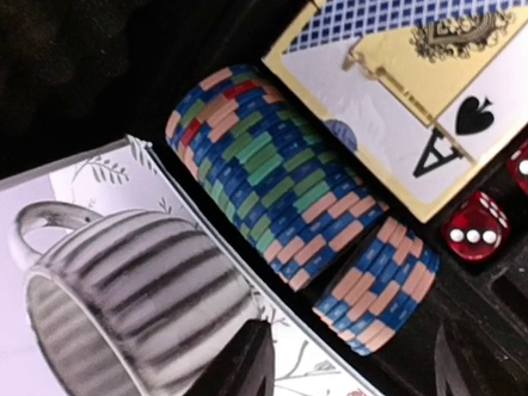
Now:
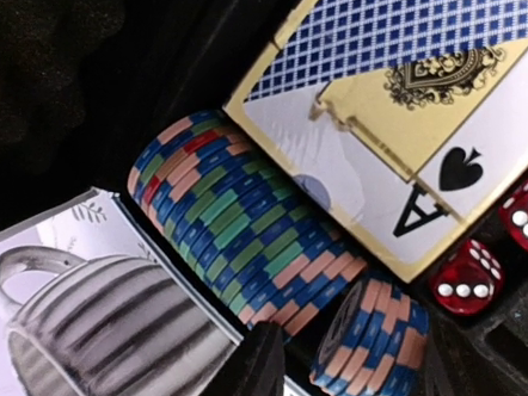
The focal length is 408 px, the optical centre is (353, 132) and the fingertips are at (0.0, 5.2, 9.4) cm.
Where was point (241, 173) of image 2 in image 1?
[276, 118]
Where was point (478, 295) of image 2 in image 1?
[487, 241]
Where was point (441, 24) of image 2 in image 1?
out of view
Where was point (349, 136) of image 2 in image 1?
[377, 84]
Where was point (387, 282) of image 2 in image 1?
[403, 224]
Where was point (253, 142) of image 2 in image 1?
[288, 91]
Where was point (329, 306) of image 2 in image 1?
[350, 243]
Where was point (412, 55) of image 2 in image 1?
[435, 16]
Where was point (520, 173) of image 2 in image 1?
[526, 122]
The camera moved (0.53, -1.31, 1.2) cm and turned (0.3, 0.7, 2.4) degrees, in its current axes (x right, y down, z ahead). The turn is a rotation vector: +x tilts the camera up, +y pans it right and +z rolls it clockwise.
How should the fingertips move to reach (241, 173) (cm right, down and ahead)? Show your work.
Same point in image 1: (276, 118)
Lens distortion: small
Corrected for the turn = (276, 118) rotated by (-0.3, -0.7, -2.4) degrees = (270, 123)
Disparity in y = 123 - 173 = -50 px
Pixels from centre = 123 - 132 = -9 px
Depth = (focal length * move down - pixels from centre * move ahead) / disparity = (408 * (-1.31) - (-9) * 1.2) / (-50) = (-534.48 - (-10.8)) / (-50) = -523.68 / (-50) = 10.5 cm
Right of the camera = (x - centre x) * depth / focal length = (241 - 353) * 10.5 / 408 = -2.9 cm
Down from the camera = (y - centre y) * depth / focal length = (173 - 132) * 10.5 / 408 = 1.1 cm
From the fingertips = (right, down, depth) - fingertips = (-2.9, 1.1, 10.5) - (0.0, 5.2, 9.4) = (-2.9, -4.1, 1.1) cm
Would closing now pinch that exact spot? no
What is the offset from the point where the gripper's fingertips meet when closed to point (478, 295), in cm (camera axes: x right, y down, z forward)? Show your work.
Same point in image 1: (487, 241)
Lens distortion: too large to triangulate
Estimated depth ≈ 10.1 cm
Right of the camera ≈ 3.4 cm
Down from the camera ≈ 4.4 cm
From the fingertips = (right, down, depth) - fingertips = (3.4, 4.4, 10.1) - (0.0, 5.2, 9.4) = (3.4, -0.8, 0.7) cm
Would closing now pinch that exact spot? maybe
